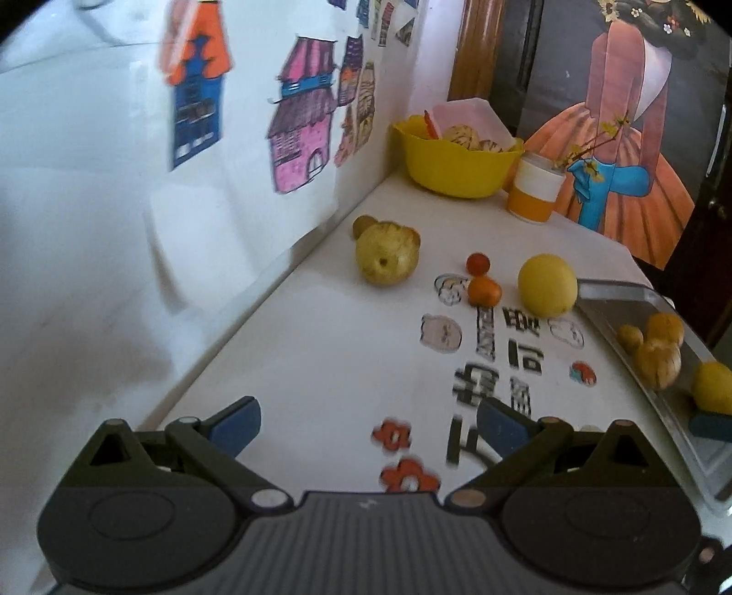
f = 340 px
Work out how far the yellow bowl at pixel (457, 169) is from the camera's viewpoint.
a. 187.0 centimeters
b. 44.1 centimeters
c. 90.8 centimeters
b.
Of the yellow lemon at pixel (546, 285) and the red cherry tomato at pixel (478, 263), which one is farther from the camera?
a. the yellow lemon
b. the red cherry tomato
b.
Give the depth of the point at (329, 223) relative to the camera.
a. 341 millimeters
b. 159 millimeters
a.
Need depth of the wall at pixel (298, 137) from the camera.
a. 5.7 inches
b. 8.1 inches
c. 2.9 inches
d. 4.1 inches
b.
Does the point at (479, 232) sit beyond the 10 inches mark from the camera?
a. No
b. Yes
b.
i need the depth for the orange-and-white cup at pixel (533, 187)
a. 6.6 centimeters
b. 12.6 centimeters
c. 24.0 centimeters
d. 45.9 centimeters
d.
